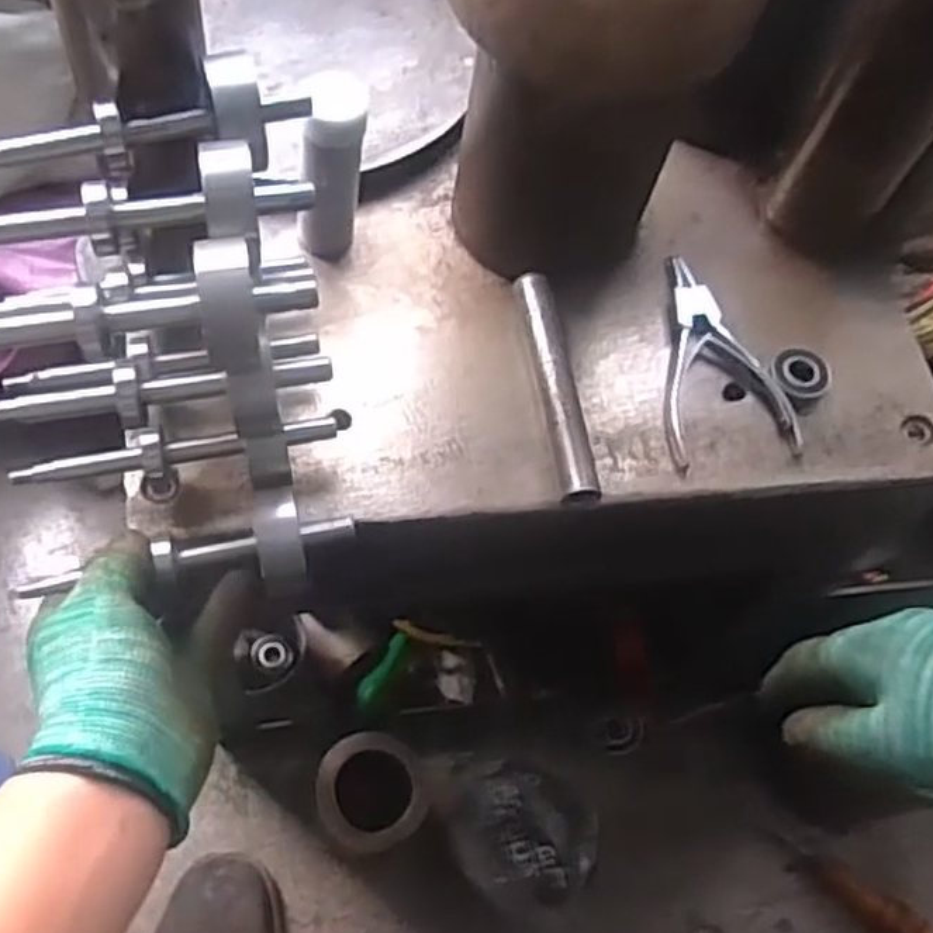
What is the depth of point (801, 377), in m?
0.537
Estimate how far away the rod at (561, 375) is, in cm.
53.2
